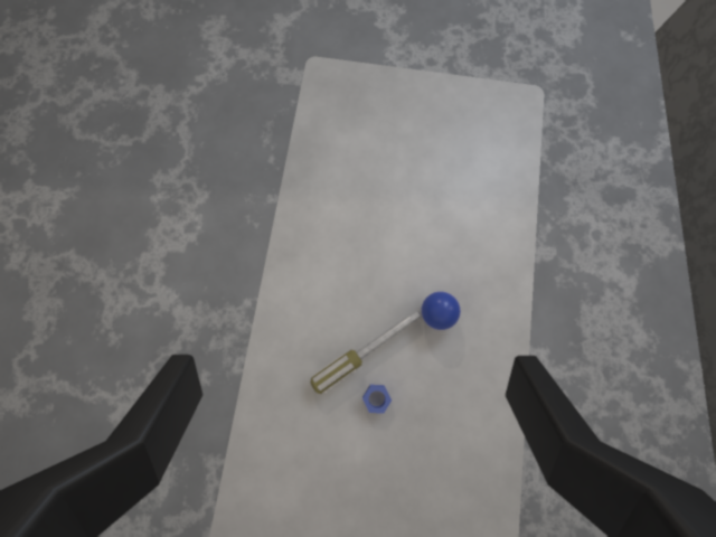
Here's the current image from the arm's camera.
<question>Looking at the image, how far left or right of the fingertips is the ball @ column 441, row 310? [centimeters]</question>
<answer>It comes to 8.4 centimeters right.</answer>
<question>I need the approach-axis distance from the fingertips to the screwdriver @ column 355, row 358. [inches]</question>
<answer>8.3 inches along the approach axis.</answer>
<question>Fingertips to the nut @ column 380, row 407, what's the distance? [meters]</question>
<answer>Distance is 0.289 meters.</answer>
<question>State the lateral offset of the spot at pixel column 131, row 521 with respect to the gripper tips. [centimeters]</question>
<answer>Probably 22.0 centimeters left.</answer>
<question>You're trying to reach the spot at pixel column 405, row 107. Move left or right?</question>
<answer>Right.</answer>
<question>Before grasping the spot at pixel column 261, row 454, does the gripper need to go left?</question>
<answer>yes</answer>
